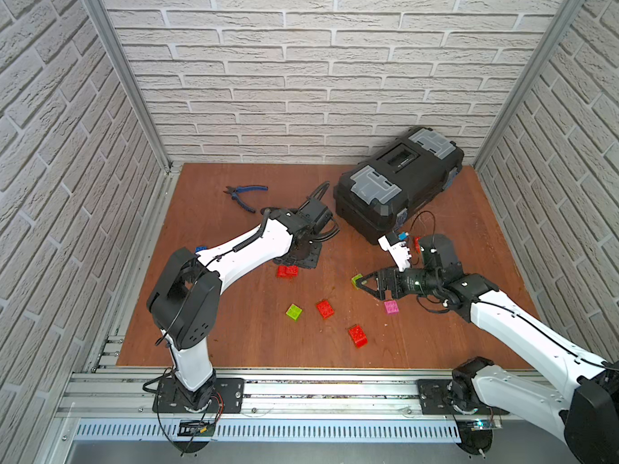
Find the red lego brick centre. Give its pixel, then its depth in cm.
(324, 308), 87.8 cm
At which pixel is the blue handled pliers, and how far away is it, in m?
(234, 192), 1.125 m
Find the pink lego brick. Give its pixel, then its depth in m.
(391, 306), 0.881 m
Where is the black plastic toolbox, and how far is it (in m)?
(372, 199), 0.905 m
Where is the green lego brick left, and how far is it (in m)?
(293, 311), 0.868 m
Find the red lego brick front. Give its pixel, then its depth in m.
(358, 336), 0.832 m
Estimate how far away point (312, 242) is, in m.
0.807
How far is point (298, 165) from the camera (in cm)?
124.2
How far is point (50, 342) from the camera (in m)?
0.710
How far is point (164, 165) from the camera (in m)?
1.240
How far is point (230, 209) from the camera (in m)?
1.105
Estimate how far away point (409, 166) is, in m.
0.990
